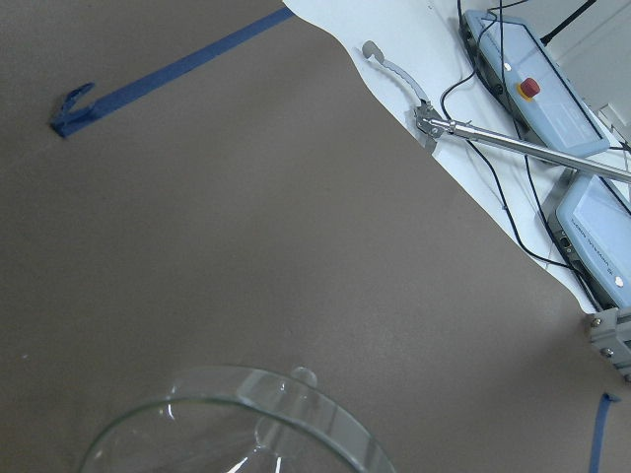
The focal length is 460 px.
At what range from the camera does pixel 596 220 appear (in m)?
0.66

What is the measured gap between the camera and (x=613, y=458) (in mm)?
345

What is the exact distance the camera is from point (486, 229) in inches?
15.07

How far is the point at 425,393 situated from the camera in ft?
0.91

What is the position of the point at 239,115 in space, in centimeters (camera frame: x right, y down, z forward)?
(-5.0, -8.0, 29.6)

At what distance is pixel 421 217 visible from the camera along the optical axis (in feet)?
1.14

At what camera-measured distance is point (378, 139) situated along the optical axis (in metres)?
0.36

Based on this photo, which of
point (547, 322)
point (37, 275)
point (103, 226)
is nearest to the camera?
point (37, 275)

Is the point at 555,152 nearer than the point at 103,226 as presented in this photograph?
No

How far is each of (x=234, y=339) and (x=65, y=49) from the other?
0.601ft

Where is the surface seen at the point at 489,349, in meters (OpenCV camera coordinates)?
(0.123, 0.078, 0.324)

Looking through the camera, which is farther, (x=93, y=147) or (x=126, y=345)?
(x=93, y=147)

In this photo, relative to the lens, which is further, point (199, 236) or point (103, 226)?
point (199, 236)

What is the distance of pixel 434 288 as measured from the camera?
1.055 feet

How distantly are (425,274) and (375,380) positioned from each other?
9.2cm

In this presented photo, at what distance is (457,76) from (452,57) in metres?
0.04

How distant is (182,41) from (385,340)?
23.0 centimetres

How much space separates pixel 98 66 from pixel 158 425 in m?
0.20

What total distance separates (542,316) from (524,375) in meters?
0.06

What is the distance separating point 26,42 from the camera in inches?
9.47

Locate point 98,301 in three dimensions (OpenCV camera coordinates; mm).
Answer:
(-98, 28, 206)

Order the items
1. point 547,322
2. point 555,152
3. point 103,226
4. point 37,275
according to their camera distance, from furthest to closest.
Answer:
point 555,152 > point 547,322 > point 103,226 > point 37,275

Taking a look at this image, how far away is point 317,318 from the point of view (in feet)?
0.86
